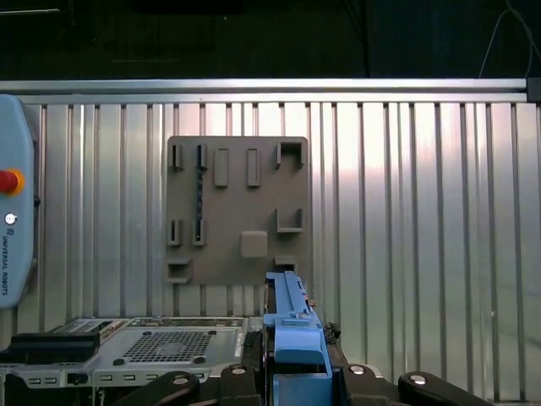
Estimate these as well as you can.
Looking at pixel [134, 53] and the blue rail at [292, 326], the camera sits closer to the blue rail at [292, 326].
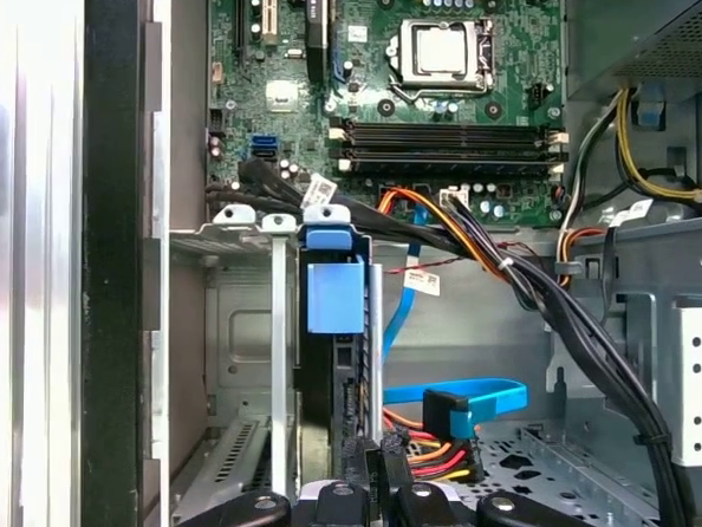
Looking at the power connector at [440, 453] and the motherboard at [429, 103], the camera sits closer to the power connector.
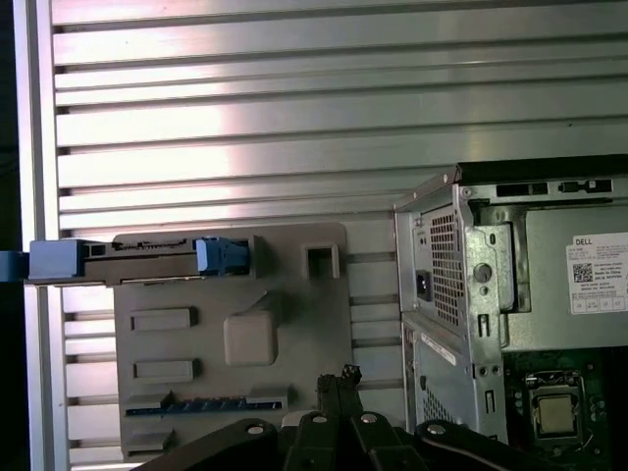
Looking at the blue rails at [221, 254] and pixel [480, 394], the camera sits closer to pixel [480, 394].
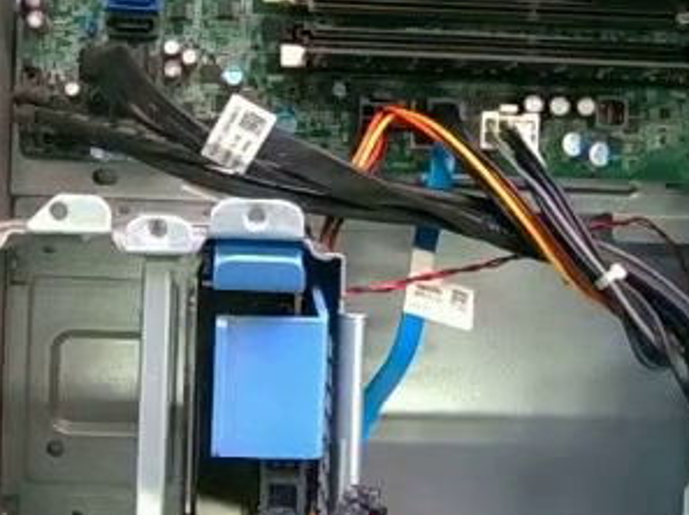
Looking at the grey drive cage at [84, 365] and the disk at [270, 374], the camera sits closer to the disk.
